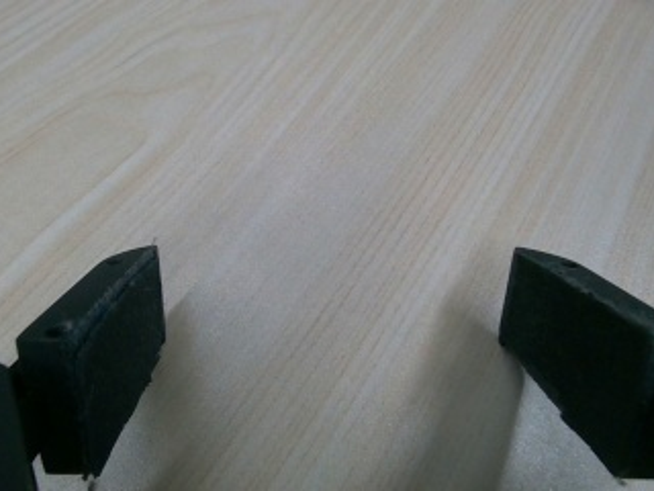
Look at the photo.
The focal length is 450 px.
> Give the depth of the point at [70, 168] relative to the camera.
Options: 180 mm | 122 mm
122 mm
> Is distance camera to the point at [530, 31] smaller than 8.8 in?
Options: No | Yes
Yes
